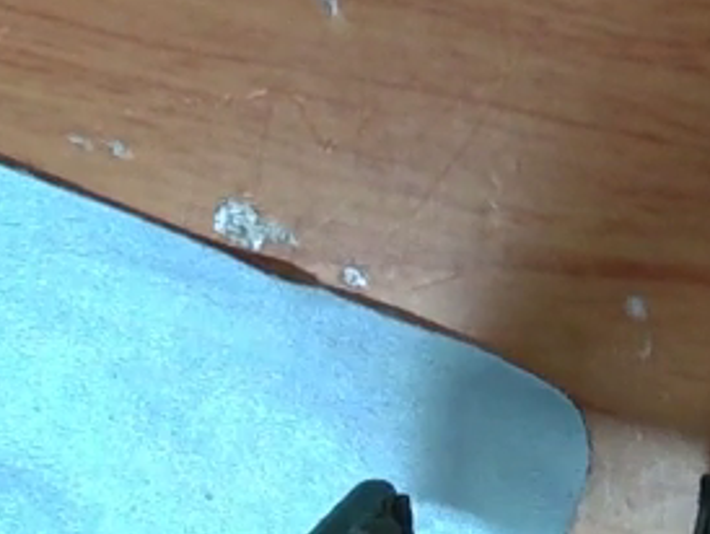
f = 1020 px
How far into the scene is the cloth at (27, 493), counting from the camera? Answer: roughly 12.8 cm
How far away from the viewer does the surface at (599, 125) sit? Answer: roughly 8.3 cm
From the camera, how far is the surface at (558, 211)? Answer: roughly 8.8 cm
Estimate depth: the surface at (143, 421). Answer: roughly 11.7 cm
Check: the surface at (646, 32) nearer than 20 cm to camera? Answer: yes
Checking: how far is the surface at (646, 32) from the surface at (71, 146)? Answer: roughly 5.9 cm
